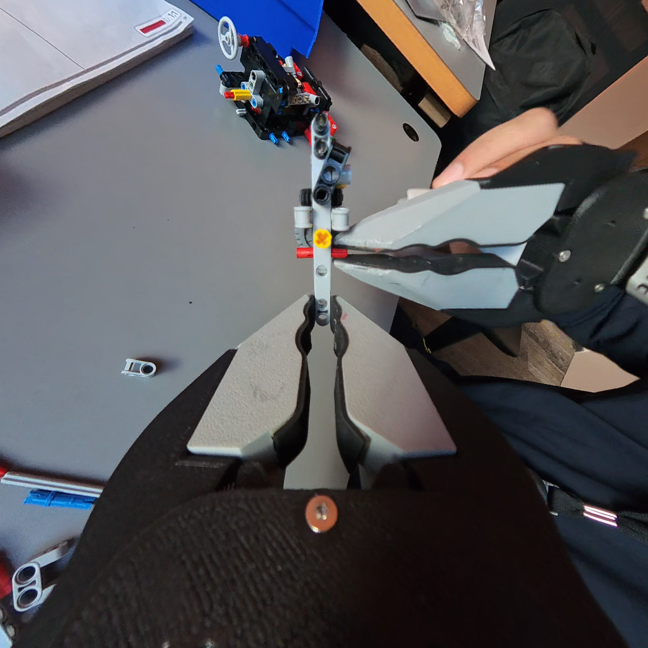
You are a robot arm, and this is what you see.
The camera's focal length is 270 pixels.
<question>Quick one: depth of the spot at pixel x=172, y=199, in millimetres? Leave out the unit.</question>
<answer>195</answer>
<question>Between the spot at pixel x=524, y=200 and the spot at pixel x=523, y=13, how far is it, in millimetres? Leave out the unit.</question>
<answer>1264</answer>
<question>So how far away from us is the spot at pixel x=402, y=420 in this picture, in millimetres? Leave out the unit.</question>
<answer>71</answer>
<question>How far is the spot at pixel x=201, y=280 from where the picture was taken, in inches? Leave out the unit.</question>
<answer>7.4</answer>
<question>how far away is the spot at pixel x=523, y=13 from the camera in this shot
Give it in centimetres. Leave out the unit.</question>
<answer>83.5</answer>
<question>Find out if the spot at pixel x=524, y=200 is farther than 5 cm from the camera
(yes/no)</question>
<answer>Yes</answer>
